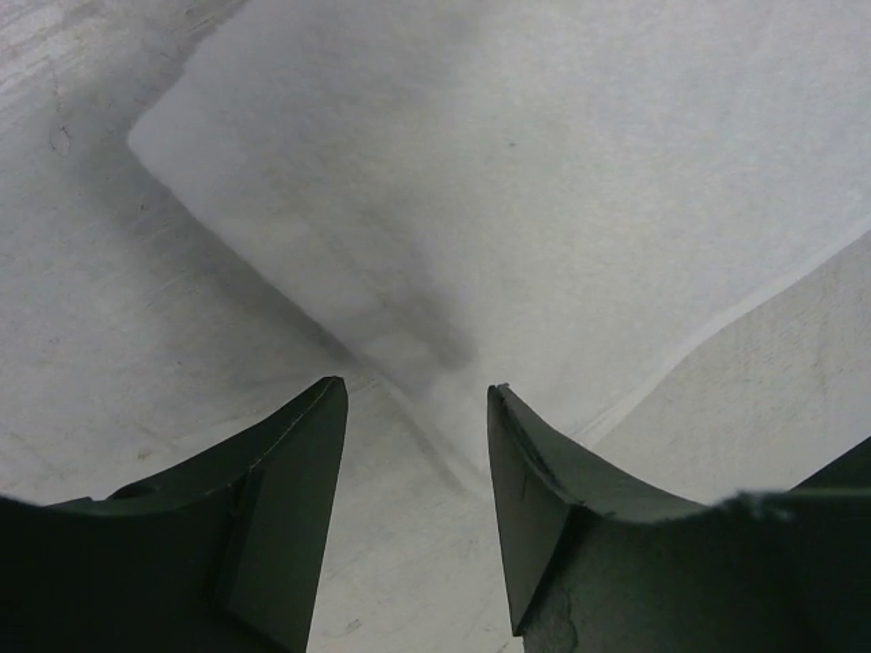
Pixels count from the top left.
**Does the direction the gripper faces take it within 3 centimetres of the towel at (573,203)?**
No.

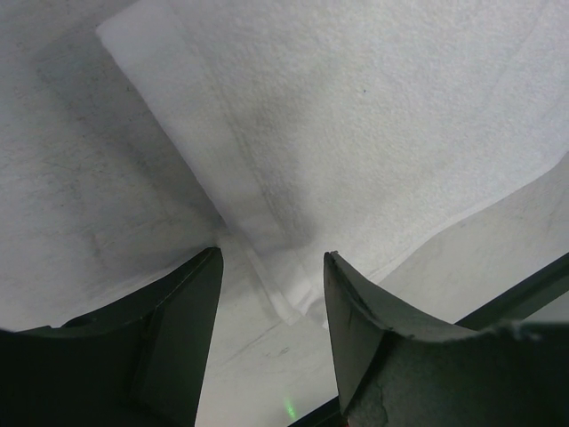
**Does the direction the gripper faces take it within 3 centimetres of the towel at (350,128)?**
No.

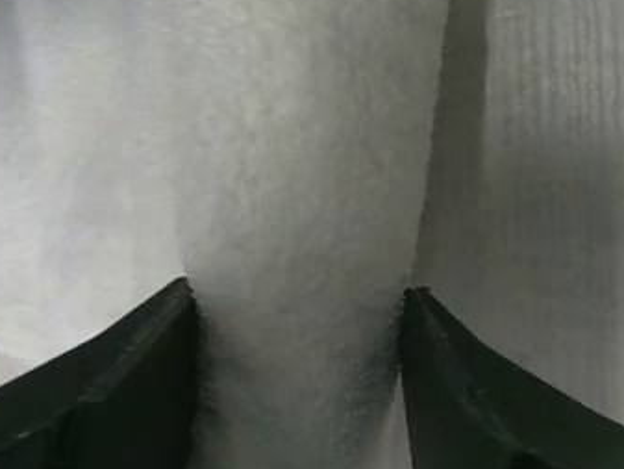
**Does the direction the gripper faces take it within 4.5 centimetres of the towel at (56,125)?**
No.

